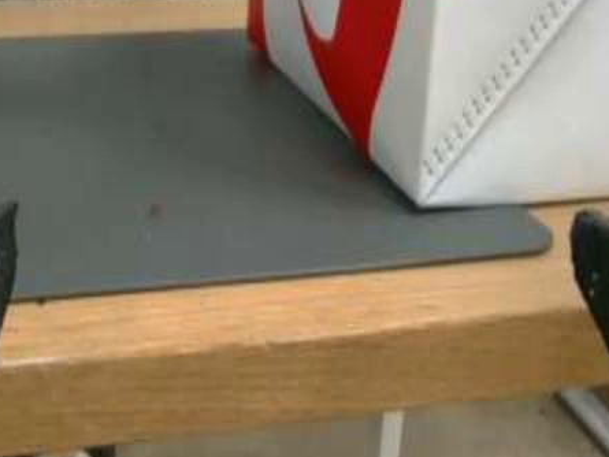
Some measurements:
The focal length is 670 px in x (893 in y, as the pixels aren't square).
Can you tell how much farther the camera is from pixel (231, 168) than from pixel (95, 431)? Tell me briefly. It's 4.3 inches farther away.
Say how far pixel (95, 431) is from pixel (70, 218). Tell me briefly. Best guess: 3.3 inches.
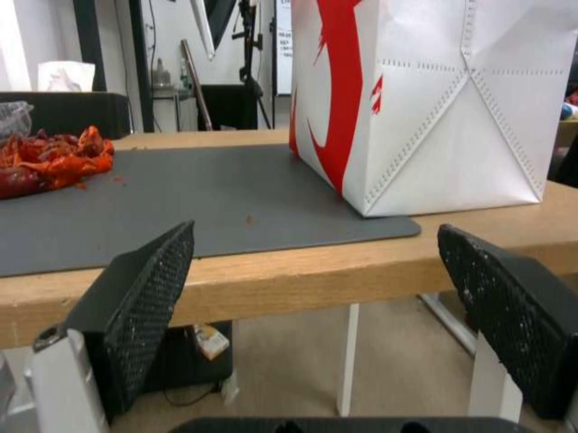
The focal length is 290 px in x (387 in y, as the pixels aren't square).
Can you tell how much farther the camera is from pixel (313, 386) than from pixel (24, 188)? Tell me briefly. It's 32.6 inches farther away.
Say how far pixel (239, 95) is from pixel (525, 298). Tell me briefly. Best guess: 105.0 inches.
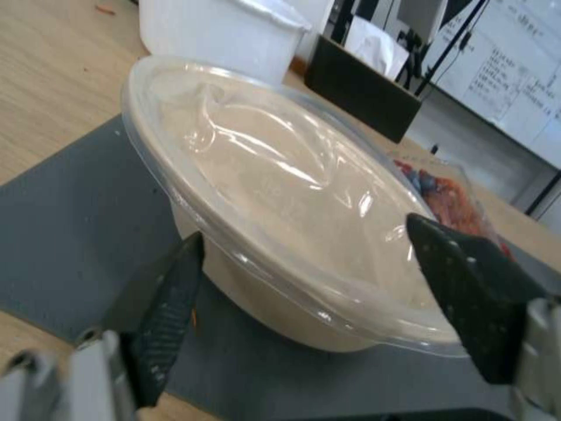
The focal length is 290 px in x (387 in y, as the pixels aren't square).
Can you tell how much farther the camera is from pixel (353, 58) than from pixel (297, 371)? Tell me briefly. It's 14.9 inches farther away.
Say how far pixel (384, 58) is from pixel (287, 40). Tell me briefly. Best guess: 13.3 inches.
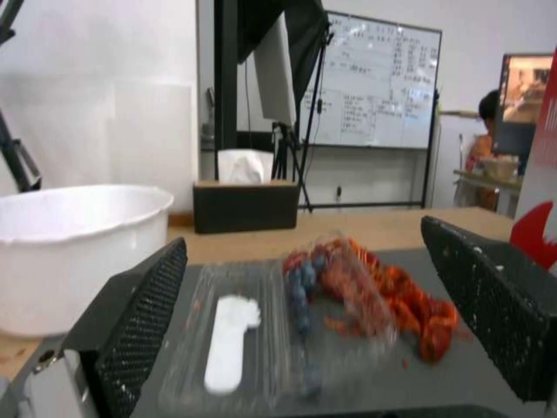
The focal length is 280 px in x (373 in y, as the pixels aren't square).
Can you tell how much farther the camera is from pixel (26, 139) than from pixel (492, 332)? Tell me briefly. It's 19.2 inches farther away.
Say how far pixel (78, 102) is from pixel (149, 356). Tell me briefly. Best guess: 25.7 inches.
